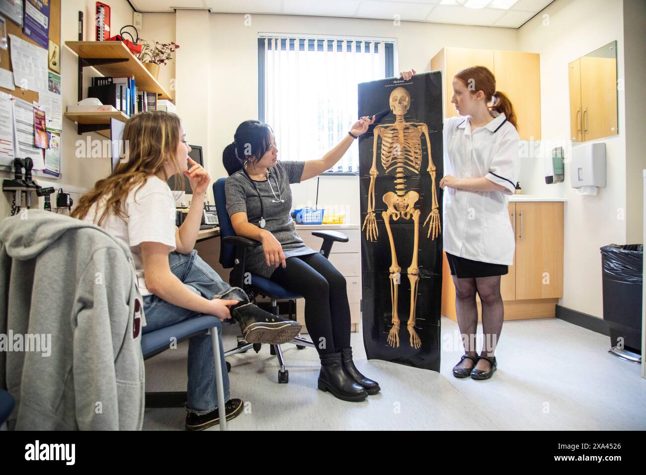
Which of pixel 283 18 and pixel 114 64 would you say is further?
pixel 283 18

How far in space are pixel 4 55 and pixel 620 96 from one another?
12.0 ft

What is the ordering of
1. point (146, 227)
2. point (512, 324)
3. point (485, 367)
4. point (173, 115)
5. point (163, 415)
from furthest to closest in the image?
point (512, 324) → point (485, 367) → point (163, 415) → point (173, 115) → point (146, 227)

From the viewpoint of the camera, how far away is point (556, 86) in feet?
10.6

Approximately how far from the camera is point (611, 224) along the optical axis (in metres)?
2.72

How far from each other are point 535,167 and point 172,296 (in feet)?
11.4

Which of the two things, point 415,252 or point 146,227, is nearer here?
point 146,227

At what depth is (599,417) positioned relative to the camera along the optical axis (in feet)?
5.22

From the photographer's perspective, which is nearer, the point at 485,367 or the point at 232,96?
the point at 485,367

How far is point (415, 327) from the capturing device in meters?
2.06

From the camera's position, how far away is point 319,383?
186cm

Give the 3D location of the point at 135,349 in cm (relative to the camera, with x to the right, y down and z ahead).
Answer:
(-46, 27, 91)

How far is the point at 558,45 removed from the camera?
3209 mm

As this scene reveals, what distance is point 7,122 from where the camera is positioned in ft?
5.33

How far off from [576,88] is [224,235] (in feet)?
9.85

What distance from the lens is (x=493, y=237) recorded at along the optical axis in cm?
195

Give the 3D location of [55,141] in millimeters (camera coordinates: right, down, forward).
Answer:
(-1427, -514, 1998)

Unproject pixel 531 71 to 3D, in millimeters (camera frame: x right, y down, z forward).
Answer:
(1901, -1511, 3410)

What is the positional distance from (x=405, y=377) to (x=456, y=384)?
26 cm

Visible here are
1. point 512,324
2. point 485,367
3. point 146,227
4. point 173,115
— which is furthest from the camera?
point 512,324

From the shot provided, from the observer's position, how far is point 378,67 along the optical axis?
3.61 meters

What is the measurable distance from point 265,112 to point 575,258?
116 inches

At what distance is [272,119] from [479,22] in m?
2.21
